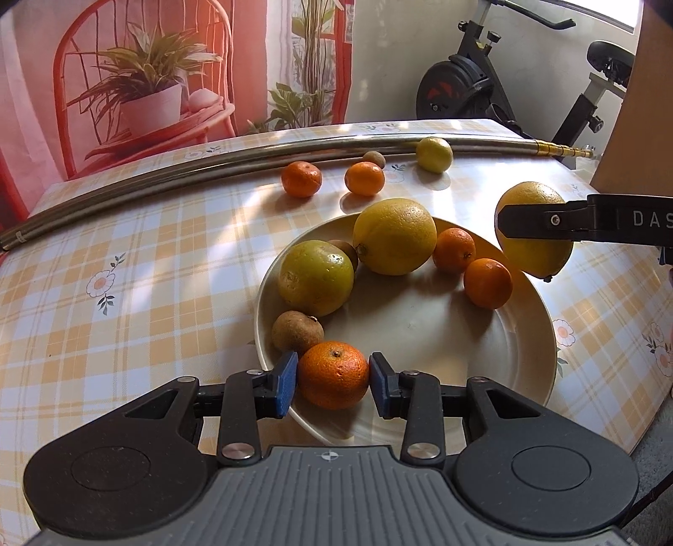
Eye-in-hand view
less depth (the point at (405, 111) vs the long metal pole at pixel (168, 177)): the long metal pole at pixel (168, 177)
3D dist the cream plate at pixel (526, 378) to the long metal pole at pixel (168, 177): 37 cm
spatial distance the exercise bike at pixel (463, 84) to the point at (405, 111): 46 cm
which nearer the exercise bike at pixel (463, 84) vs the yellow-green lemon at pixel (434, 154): the yellow-green lemon
